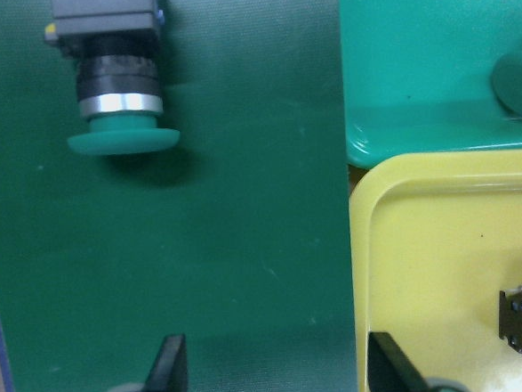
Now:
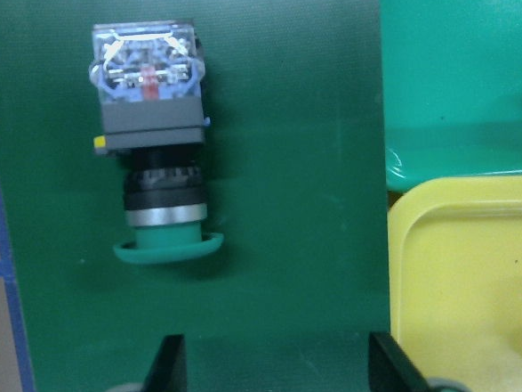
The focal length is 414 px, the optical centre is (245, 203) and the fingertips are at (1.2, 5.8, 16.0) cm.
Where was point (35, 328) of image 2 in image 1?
[5, 301]
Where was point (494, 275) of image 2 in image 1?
[461, 250]
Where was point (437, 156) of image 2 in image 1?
[404, 133]
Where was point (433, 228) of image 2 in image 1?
[399, 205]
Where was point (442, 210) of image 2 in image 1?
[408, 186]
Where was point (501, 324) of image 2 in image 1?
[471, 302]
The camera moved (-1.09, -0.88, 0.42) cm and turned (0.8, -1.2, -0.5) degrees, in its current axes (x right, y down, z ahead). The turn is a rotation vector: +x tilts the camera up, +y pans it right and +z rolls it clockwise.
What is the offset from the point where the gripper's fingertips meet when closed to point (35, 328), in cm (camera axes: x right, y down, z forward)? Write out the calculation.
Same point in image 1: (5, 301)
Lens distortion: small
With the camera's turn undone = (5, 301) rotated by (-0.8, 1.2, 0.5) degrees = (15, 304)
Shift in y = 304 - 328 = -24 px
Pixels from centre = 304 - 203 = 101 px
Depth = (focal length × move down - pixels from centre × move ahead) / shift = (414 × (-0.88) - 101 × 0.42) / (-24) = (-364.32 - 42.42) / (-24) = -406.74 / (-24) = 16.9 cm
Right of the camera = (x - centre x) × depth / focal length = (35 - 245) × 16.9 / 414 = -8.6 cm
Down from the camera = (y - centre y) × depth / focal length = (328 - 203) × 16.9 / 414 = 5.1 cm
Offset = (right, down, depth) - fingertips = (-8.6, 5.1, 16.9) - (1.2, 5.8, 16.0) = (-9.8, -0.7, 0.9) cm
Is that point where the fingertips would close? no
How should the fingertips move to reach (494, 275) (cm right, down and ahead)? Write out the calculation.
Same point in image 1: (461, 250)
Lens distortion: small
With the camera's turn undone = (461, 250) rotated by (-0.8, 1.2, 0.5) degrees = (472, 258)
Shift in x = 472 - 494 = -22 px
Pixels from centre = 472 - 245 = 227 px
Depth = (focal length × move right - pixels from centre × move ahead) / shift = (414 × (-1.09) - 227 × 0.42) / (-22) = (-451.26 - 95.34) / (-22) = -546.6 / (-22) = 24.8 cm
Right of the camera = (x - centre x) × depth / focal length = (494 - 245) × 24.8 / 414 = 14.9 cm
Down from the camera = (y - centre y) × depth / focal length = (275 - 203) × 24.8 / 414 = 4.3 cm
Offset = (right, down, depth) - fingertips = (14.9, 4.3, 24.8) - (1.2, 5.8, 16.0) = (13.7, -1.5, 8.8) cm
Is that point where the fingertips would close? no
